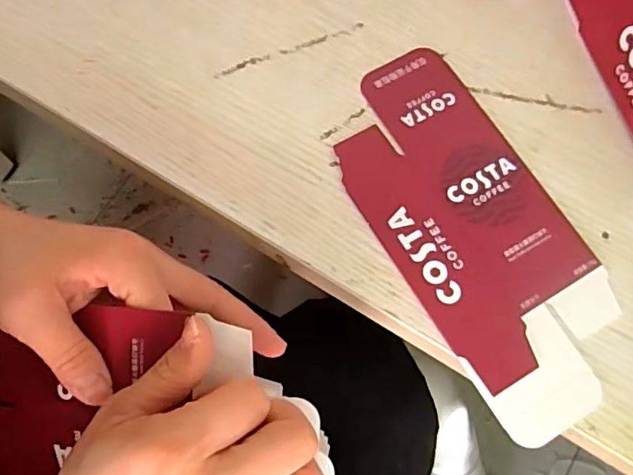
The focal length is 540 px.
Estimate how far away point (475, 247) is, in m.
0.29
